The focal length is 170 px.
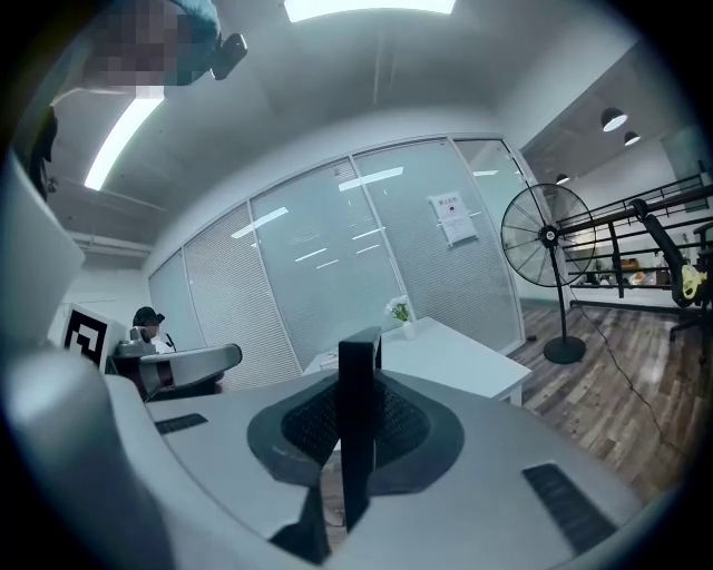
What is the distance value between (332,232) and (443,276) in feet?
3.403

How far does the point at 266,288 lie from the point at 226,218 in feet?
3.054

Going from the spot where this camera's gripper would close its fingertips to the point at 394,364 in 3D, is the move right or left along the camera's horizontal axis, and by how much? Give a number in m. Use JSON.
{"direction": "right", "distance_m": 0.189}

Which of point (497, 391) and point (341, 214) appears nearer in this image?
point (497, 391)

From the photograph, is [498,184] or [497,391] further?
[498,184]

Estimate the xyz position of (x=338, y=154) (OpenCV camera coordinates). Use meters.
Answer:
(-0.201, -1.298, 1.394)

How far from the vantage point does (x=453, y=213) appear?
1348mm

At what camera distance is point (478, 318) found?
53.45 inches

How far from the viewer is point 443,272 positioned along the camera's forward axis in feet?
4.484

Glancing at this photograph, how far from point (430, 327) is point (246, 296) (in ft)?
5.250

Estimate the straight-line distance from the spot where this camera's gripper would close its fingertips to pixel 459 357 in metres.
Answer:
0.707

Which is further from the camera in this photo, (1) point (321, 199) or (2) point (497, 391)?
(1) point (321, 199)

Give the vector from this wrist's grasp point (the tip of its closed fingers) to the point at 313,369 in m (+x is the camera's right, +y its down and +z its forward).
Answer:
(-0.309, 0.531, 0.986)

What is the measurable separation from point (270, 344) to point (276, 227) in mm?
1085

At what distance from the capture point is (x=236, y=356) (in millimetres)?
154

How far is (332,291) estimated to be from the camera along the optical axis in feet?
4.568

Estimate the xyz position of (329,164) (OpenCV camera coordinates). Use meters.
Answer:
(-0.282, -1.173, 1.393)

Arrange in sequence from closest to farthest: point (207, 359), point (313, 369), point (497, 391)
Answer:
point (207, 359) < point (497, 391) < point (313, 369)

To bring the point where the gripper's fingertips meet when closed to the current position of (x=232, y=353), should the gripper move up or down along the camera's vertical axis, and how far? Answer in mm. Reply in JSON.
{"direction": "down", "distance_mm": 20}

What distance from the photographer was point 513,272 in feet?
4.363

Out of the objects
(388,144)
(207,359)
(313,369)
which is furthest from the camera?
(388,144)

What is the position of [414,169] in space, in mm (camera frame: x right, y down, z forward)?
(536, -1109, 1366)

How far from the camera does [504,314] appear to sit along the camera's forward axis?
4.428 feet

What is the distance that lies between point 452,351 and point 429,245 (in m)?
0.963

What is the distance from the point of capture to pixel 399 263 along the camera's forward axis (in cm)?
137.8

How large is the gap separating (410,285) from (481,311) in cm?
75.3

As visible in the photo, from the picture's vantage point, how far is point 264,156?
1427 millimetres
